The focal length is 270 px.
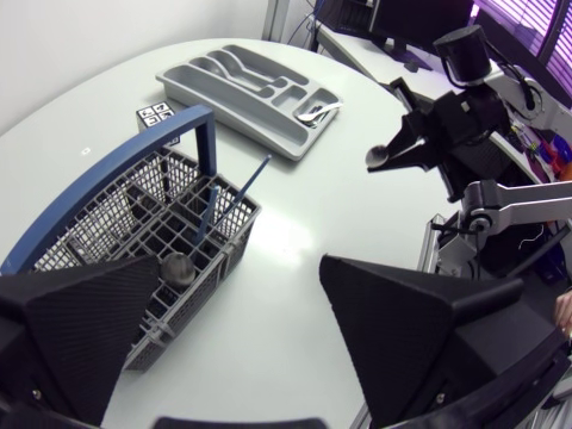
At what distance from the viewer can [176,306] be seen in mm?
200

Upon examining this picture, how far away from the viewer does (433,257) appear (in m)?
0.41

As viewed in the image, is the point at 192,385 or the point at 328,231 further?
the point at 328,231

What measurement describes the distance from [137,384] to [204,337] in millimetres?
105

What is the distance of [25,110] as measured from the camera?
0.39 metres

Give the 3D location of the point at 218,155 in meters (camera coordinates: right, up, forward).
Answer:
(-0.119, 0.105, 0.463)

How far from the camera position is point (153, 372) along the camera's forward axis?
254 mm

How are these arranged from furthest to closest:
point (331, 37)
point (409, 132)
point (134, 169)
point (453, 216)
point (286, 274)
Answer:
point (331, 37) > point (453, 216) > point (286, 274) > point (409, 132) > point (134, 169)

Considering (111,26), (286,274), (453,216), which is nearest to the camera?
(286,274)

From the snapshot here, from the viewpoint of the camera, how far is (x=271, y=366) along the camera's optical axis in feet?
0.98

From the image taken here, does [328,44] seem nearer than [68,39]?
No

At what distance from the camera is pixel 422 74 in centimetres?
111.7

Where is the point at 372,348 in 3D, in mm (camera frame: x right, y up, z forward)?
(28, -41, 74)

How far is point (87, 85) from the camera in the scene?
0.49m

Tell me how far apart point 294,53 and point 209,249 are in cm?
82.4

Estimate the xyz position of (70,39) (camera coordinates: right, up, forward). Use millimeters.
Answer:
(-507, 428, 395)

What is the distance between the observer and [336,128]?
1.965ft

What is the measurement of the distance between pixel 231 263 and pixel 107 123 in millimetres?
402

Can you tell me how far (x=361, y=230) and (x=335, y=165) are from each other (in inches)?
5.81

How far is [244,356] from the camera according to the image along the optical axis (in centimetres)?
29.7

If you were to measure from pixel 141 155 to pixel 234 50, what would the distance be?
25.25 inches

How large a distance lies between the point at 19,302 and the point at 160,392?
0.30 metres

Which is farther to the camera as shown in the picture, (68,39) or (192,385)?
(68,39)
